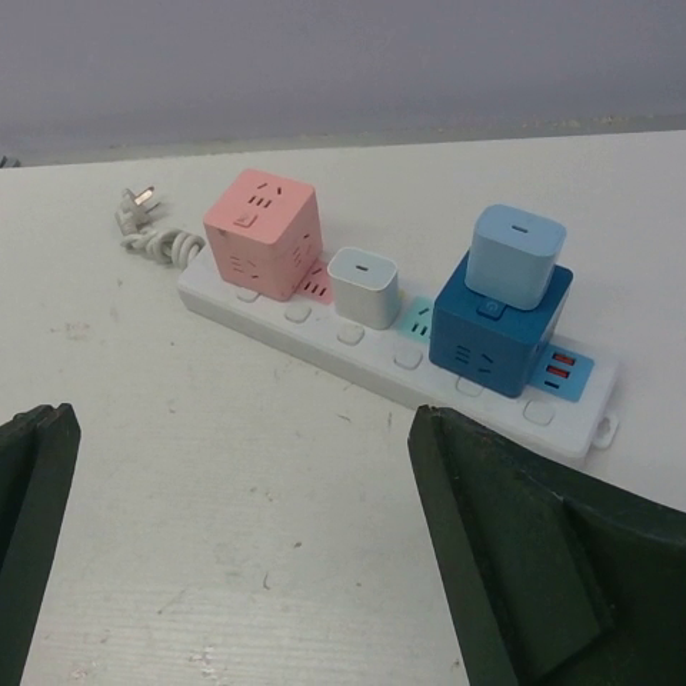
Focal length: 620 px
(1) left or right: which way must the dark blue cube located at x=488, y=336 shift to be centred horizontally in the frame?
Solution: Left
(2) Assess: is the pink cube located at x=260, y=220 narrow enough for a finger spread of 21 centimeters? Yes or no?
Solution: Yes
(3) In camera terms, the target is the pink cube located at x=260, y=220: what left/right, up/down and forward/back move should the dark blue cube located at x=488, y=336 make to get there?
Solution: 12.5 centimeters to the left; 7.7 centimeters up; 6.9 centimeters forward
